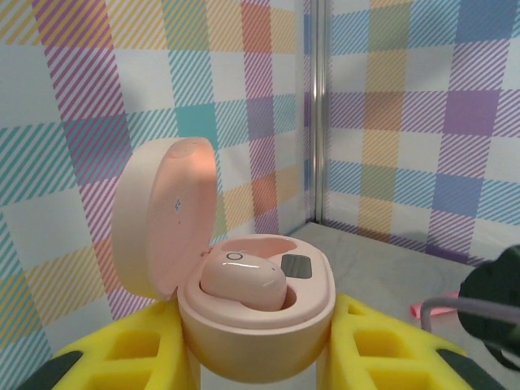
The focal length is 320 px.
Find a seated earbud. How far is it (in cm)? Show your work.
Location: (244, 278)
Edge pixels: (204, 266), (286, 293)
Size in pixels = √((286 - 204)² + (293 - 266)²) = 86 px
Real size ≈ 2.1 cm
Distance from the camera = focal length × real size / size in pixels = 320 × 2.1 / 86 = 7.8 cm
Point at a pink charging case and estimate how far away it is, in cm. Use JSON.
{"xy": [165, 202], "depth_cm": 8.1}
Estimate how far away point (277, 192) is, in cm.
79.4
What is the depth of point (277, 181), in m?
0.786
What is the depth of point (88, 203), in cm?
44.8
